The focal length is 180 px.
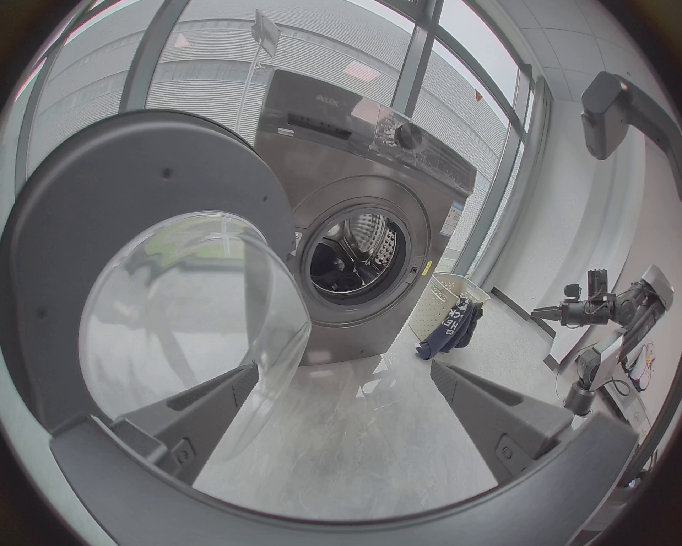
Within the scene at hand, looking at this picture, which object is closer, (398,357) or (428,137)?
(428,137)

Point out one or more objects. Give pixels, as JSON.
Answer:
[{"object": "open door", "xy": [142, 271]}]

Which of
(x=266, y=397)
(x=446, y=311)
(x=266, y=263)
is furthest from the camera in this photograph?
(x=446, y=311)

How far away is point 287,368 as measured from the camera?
275mm

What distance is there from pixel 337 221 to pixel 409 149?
227 mm

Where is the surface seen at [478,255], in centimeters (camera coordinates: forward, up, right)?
(184.0, 19.9, 160.1)

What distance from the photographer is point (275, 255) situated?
8.63 inches

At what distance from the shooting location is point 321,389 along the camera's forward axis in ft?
1.987

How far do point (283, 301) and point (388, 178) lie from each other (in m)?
0.337

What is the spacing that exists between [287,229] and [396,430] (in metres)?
0.728

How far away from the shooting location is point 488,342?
1.097 metres

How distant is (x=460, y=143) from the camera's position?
3.846ft

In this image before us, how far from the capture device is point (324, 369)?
2.251 ft

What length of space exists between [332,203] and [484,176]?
79.48 inches

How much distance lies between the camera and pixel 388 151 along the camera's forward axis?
1.100 feet

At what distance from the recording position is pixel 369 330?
653mm

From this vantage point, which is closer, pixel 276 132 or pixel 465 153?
pixel 276 132

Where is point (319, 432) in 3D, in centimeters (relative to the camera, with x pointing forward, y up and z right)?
(46.8, -50.6, -6.8)
